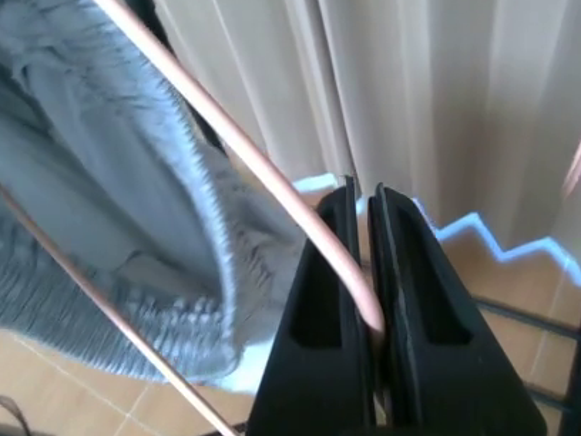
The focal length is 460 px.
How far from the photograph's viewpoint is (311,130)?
1.053 meters

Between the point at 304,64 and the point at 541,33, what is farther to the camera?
the point at 304,64

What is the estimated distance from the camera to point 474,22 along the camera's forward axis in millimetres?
644

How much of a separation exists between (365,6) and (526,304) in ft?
2.482

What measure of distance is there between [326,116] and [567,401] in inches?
30.30

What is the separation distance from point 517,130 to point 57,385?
125.0 centimetres

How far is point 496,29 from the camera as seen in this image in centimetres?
64.3

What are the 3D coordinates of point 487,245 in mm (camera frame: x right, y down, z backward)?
(496, 70, -1128)

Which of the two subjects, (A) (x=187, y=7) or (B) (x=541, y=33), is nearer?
(B) (x=541, y=33)

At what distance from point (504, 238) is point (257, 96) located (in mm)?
682

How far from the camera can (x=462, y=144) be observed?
88.6 centimetres

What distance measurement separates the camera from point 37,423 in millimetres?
1208

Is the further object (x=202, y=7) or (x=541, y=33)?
(x=202, y=7)

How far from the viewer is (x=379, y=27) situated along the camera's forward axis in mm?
742

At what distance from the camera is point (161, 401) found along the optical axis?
3.768 feet

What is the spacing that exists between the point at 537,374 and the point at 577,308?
0.180 m

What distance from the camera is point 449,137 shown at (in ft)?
2.915

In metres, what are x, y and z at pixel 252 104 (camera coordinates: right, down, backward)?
(-0.083, -0.258, -1.077)

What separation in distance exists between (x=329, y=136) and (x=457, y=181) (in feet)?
0.996

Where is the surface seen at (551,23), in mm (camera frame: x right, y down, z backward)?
(365, -272, -617)

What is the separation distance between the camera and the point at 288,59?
34.57 inches
